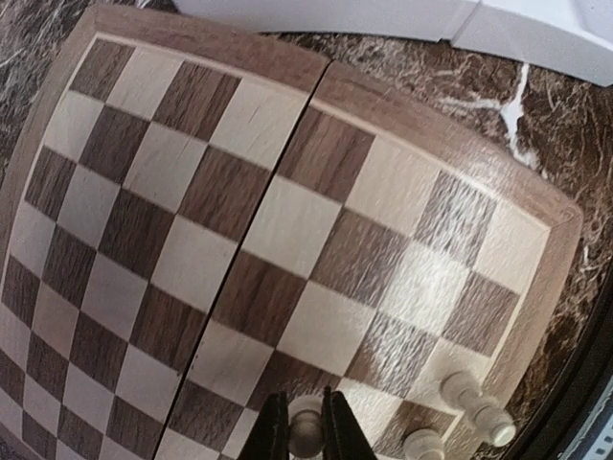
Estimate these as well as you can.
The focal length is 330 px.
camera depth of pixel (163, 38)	0.125 meters.
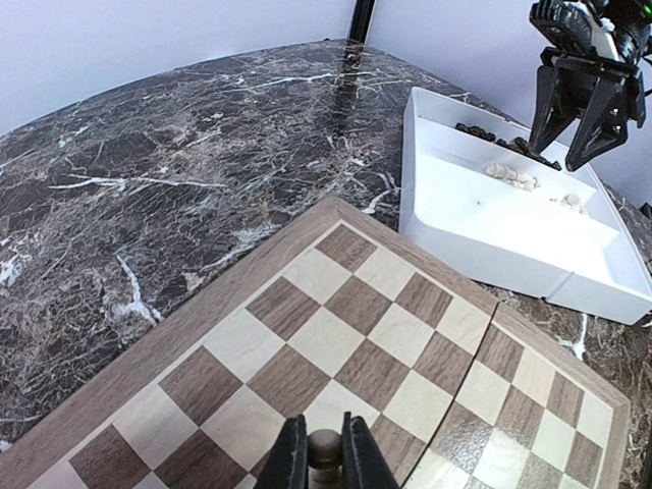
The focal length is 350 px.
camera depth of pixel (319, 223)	0.234 meters.
